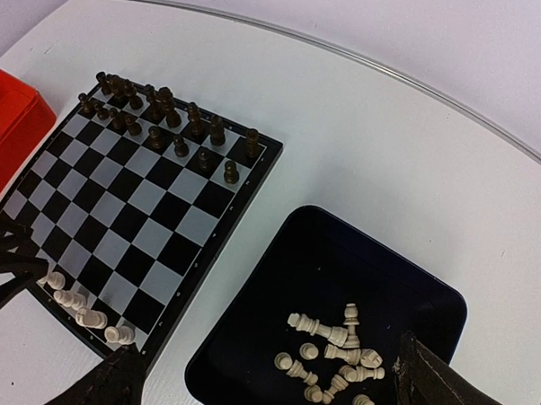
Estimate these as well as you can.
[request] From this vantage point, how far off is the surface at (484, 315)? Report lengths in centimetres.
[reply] about 27.3 cm
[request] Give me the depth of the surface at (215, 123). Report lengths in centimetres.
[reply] about 30.3 cm
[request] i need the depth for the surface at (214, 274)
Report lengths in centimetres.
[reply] about 28.5 cm
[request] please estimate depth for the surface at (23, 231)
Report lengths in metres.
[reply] about 0.209 m
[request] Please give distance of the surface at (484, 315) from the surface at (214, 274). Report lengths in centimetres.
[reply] about 30.0 cm
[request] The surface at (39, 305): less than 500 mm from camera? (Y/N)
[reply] Y
